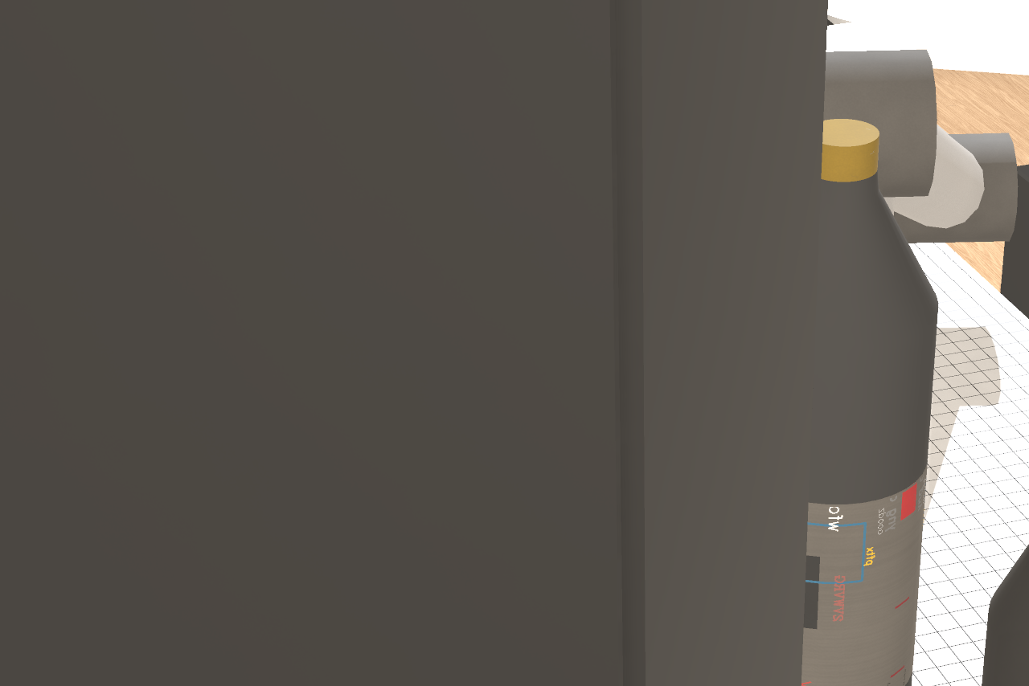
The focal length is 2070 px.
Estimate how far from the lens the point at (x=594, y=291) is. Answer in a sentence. It's about 59.9 cm away.
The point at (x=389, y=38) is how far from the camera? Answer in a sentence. I'd estimate 59.1 cm.
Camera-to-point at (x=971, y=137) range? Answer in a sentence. It's about 132.9 cm away.
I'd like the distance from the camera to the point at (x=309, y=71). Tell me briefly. 60.9 cm, roughly.
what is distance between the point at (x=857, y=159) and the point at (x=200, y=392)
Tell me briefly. About 31.0 cm.
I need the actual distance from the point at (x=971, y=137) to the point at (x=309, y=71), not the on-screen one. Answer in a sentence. I'd say 80.4 cm.
